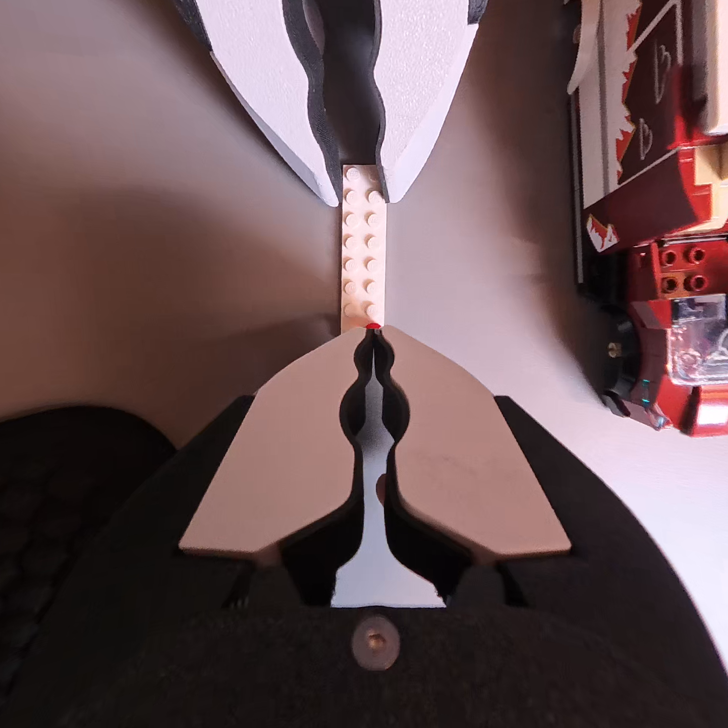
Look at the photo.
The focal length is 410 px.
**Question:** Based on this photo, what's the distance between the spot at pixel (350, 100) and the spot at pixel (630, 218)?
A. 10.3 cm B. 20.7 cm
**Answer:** A

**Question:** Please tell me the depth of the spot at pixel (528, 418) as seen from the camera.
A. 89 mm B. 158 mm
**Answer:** A

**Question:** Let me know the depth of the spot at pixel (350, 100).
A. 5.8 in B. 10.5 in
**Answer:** A

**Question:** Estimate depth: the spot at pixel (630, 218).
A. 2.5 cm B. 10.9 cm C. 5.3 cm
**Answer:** B

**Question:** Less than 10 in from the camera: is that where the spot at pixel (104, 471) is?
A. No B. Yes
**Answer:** B

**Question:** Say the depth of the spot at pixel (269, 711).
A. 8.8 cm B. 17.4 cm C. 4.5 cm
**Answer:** C

